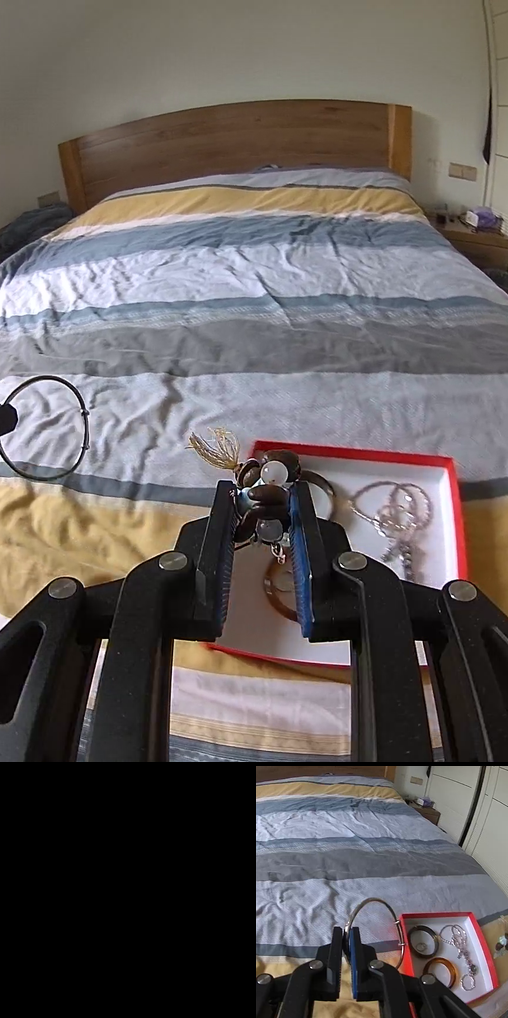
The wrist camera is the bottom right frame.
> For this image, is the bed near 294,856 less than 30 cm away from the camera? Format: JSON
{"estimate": false}
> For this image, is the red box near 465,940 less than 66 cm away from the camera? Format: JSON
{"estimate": true}
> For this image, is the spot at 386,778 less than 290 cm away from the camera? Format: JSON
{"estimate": true}
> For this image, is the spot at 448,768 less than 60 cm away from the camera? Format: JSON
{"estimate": false}
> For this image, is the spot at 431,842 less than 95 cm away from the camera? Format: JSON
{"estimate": true}
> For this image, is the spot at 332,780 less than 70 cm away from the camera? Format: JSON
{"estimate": false}
